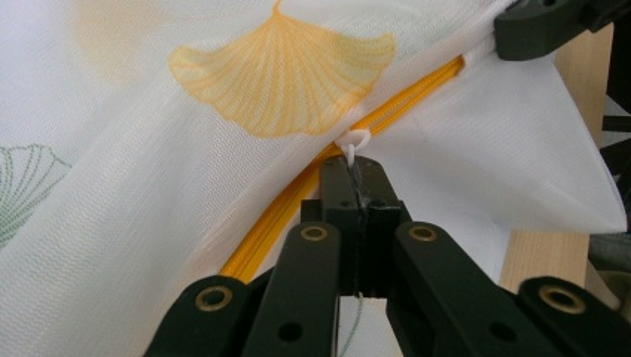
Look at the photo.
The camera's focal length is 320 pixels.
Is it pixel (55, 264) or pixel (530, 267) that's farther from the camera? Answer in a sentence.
Looking at pixel (55, 264) and pixel (530, 267), the one further back is pixel (530, 267).
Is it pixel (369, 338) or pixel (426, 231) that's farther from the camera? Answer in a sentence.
Looking at pixel (369, 338) and pixel (426, 231), the one further back is pixel (369, 338).
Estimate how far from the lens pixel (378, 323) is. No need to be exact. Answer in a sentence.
The camera is separated from pixel (378, 323) by 5 inches.
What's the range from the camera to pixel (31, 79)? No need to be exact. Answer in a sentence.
The depth of pixel (31, 79) is 4 inches.
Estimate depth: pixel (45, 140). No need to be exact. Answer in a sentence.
The depth of pixel (45, 140) is 4 inches.
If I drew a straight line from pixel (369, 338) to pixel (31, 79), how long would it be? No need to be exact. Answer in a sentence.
The Euclidean distance from pixel (369, 338) to pixel (31, 79) measures 6 inches.
